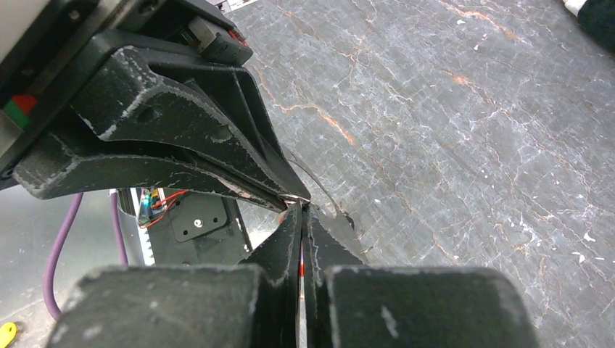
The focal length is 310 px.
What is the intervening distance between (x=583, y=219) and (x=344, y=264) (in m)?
0.400

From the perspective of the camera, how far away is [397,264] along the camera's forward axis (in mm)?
352

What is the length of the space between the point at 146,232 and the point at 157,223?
0.019m

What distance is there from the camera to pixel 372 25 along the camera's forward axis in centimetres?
45.6

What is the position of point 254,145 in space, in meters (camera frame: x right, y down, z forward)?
(-0.025, -0.014, 0.151)

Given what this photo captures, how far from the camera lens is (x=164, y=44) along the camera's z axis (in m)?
0.095

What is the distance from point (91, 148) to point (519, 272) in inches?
15.67

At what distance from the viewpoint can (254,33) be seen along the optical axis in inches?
18.75

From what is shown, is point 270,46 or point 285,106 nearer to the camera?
point 285,106

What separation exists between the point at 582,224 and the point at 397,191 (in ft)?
0.658

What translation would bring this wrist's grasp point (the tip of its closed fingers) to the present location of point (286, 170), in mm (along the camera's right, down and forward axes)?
(-9, -19, 18)

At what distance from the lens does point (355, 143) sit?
0.403m

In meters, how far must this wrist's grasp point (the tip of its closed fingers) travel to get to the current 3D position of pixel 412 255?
0.249

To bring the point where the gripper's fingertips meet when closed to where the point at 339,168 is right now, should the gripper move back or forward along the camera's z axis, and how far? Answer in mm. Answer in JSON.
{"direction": "forward", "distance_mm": 245}

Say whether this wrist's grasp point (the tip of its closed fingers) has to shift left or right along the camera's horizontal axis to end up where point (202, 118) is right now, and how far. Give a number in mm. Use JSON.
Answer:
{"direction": "left", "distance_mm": 32}

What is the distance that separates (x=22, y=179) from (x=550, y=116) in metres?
0.488

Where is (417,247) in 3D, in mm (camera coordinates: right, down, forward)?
(127, 82, 355)

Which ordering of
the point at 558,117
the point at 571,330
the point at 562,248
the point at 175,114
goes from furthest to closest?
the point at 558,117, the point at 562,248, the point at 571,330, the point at 175,114

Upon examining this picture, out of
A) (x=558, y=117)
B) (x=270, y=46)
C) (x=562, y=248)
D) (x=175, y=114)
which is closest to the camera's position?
(x=175, y=114)

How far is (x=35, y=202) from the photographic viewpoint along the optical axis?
428 mm

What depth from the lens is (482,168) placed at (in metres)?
0.374

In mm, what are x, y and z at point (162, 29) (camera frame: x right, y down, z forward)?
(-51, -51, 110)

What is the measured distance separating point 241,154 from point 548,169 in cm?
39.1

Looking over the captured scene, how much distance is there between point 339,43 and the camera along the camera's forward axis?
453 millimetres

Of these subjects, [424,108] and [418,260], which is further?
[424,108]

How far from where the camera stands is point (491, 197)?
0.362m

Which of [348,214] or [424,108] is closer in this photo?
[348,214]
